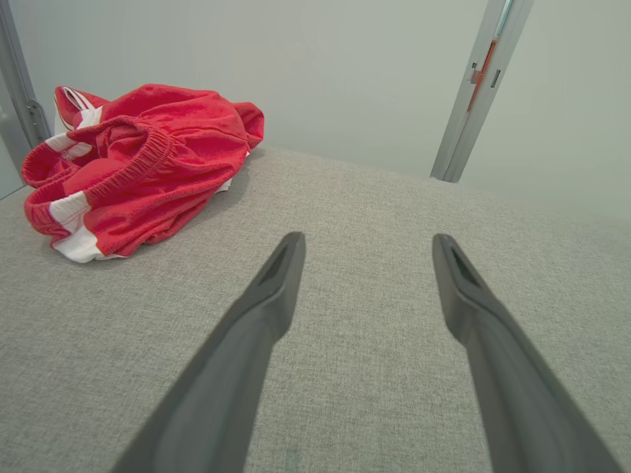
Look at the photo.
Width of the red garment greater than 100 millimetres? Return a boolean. true
